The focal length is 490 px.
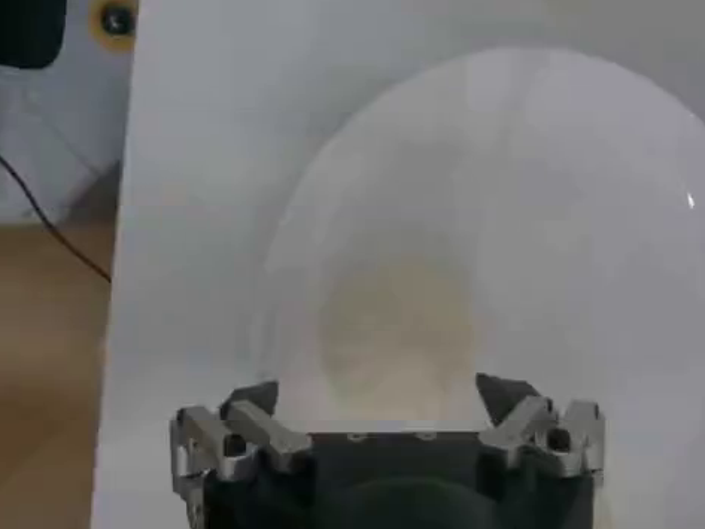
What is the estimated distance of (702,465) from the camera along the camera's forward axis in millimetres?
286

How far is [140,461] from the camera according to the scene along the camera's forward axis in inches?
9.55

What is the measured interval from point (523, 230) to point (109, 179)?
736 millimetres

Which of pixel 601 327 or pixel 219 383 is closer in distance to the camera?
pixel 219 383

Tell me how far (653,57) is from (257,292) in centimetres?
28.0

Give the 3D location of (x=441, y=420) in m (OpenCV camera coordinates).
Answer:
(0.048, 0.085, 0.261)

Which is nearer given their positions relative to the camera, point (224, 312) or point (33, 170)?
point (224, 312)

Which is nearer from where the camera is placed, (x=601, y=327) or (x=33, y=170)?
(x=601, y=327)

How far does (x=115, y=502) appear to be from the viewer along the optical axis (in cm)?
24.0

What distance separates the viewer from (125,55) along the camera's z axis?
0.715 m

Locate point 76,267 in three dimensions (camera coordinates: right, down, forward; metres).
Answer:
(-0.549, 0.006, 0.966)

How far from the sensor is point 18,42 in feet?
2.178

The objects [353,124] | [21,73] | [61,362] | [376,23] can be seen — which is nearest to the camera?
[353,124]

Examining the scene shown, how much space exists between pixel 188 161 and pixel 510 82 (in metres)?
0.172

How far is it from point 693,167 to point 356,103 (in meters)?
0.198

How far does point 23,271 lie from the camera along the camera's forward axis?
949 mm

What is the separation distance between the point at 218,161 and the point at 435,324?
14.3cm

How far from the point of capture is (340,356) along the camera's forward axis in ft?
0.820

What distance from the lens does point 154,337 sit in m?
0.245

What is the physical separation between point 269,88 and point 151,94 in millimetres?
60

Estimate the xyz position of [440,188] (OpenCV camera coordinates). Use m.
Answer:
(0.047, -0.041, 0.262)

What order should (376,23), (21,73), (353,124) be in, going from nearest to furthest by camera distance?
1. (353,124)
2. (376,23)
3. (21,73)

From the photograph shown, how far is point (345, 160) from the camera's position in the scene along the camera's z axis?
24.1 centimetres
